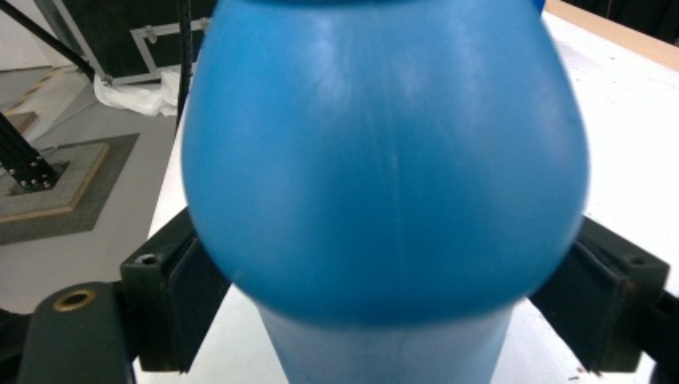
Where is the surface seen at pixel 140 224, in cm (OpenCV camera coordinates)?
(-68.5, 11.1, 119.8)

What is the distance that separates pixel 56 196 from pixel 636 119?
1.67 metres

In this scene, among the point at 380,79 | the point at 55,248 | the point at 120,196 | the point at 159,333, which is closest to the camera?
the point at 380,79

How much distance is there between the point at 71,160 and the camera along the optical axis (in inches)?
57.94

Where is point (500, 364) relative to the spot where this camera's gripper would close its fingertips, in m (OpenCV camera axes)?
(0.069, 0.074, 0.053)

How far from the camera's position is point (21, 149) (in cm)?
127.8

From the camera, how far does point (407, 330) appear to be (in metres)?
0.06

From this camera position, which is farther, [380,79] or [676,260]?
[676,260]

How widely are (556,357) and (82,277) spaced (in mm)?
1276

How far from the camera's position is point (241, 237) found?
52 mm

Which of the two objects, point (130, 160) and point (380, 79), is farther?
point (130, 160)

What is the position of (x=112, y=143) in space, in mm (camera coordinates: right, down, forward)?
(-1026, -227, 1573)

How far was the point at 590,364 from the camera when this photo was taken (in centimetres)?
6.9

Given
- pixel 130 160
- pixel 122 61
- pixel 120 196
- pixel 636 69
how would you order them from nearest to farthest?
1. pixel 636 69
2. pixel 120 196
3. pixel 130 160
4. pixel 122 61

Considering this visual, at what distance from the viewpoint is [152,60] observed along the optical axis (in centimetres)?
171.2

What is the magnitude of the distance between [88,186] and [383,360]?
64.80 inches

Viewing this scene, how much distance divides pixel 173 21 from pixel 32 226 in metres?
1.04

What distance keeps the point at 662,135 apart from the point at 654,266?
300 millimetres

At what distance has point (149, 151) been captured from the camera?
4.948 feet

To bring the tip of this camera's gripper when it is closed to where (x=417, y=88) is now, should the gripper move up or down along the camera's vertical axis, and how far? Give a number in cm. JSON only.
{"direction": "up", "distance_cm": 2.2}

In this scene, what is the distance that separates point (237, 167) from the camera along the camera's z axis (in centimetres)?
5.0

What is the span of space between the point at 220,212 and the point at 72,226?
4.891 ft

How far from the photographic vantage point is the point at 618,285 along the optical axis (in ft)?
0.20

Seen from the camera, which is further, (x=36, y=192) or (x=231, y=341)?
(x=36, y=192)

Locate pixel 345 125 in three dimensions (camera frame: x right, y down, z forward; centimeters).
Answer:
(0.1, -0.9, 4.5)

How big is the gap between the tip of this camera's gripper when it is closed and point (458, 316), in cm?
5.9

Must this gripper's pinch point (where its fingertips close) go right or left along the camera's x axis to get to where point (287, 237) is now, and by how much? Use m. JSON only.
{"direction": "left", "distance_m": 0.016}
